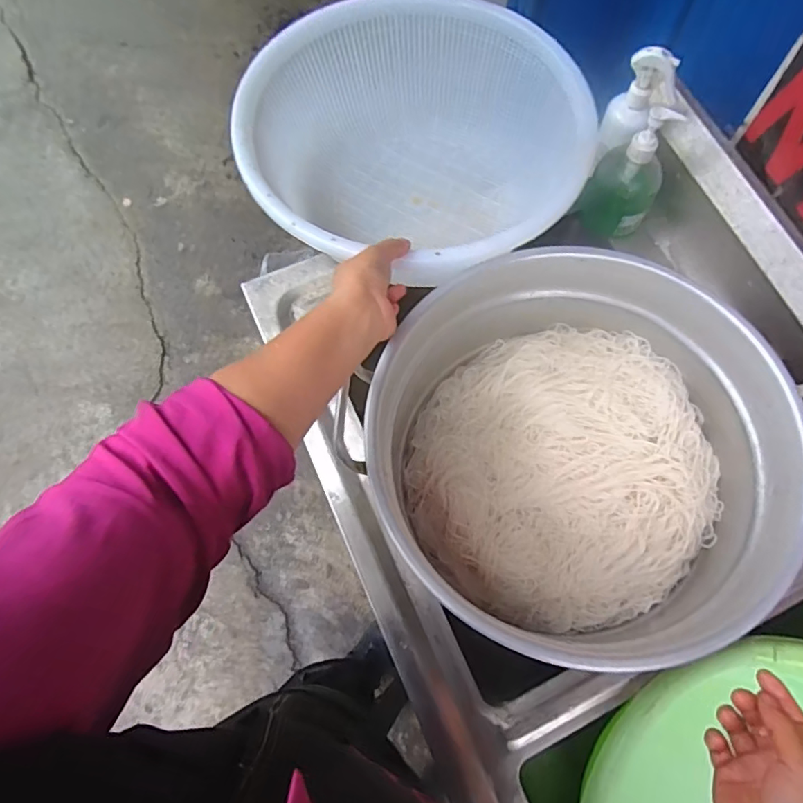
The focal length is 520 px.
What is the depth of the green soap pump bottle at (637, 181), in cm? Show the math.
Endpoints: (665, 107), (597, 237)
Actual span ≈ 18.4 cm
Span in the image = sqrt((665 - 597)^2 + (237 - 107)^2) = 147 px
Distance from the camera = focal length * actual span / span in the image = 520 * 18.4 / 147 = 65.1 cm
